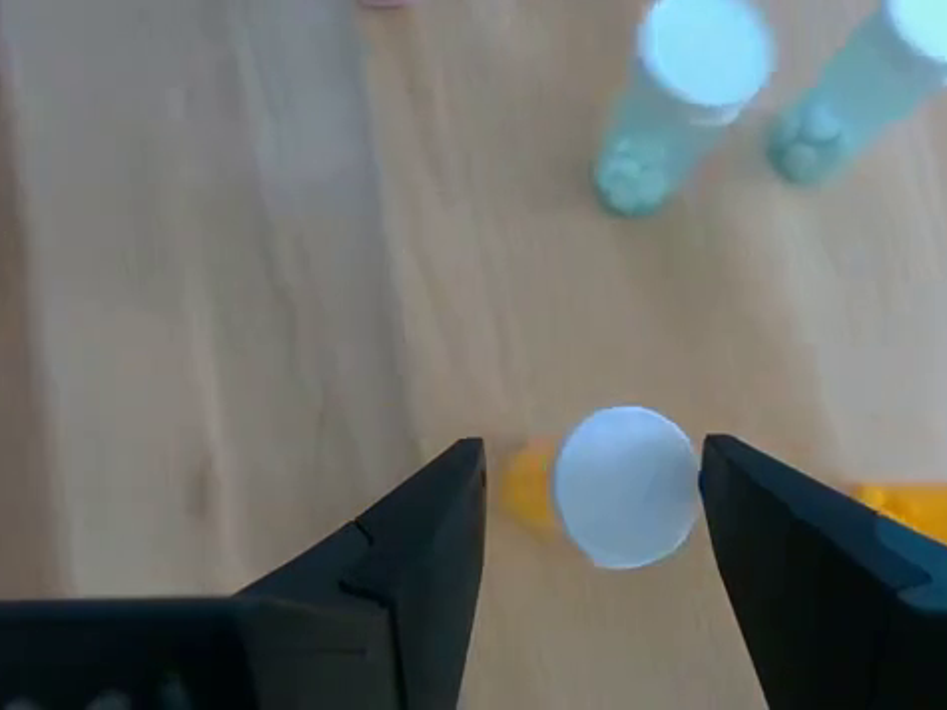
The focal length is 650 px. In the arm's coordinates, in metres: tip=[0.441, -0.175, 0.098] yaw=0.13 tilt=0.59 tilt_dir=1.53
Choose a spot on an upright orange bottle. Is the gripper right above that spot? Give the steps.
Upright orange bottle: pixel (621, 487)
Where the gripper would land: (606, 461)
Gap right in the image ~ 0.001 m
Gap up in the image ~ -0.004 m
Image right, in the arm's axes = (cos(yaw), sin(yaw)) = (cos(0.13), sin(0.13)) = (0.992, 0.130)
Image up, in the arm's axes = (-sin(yaw), cos(yaw)) = (-0.130, 0.992)
Move = gap right * image right + gap up * image up = 0.001 * (0.992, 0.130) + (-0.004) * (-0.130, 0.992) = (0.002, -0.004) m
Goal = tip + move = (0.441, -0.175) + (0.002, -0.004) = (0.443, -0.179) m
Distance to move = sqrt(0.002**2 + (-0.004)**2) = 0.004 m
Lined up (within 0.02 m)? 0.004 < 0.02, so yes
